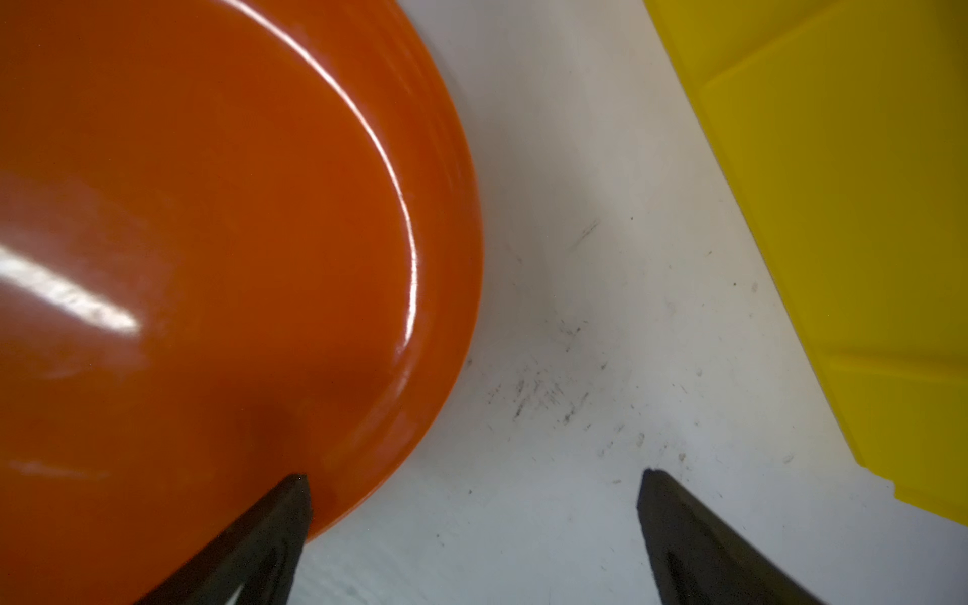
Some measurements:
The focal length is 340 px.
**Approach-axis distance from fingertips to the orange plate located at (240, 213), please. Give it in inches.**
Roughly 1.4 inches ahead of the tips.

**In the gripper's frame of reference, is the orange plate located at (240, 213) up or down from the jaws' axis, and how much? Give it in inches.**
Move 2.5 inches up.

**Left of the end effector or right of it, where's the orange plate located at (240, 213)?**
I'd say left.

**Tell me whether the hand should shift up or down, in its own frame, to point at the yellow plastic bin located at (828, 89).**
You'd move up.

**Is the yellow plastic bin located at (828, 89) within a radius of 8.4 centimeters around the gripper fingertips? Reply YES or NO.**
NO

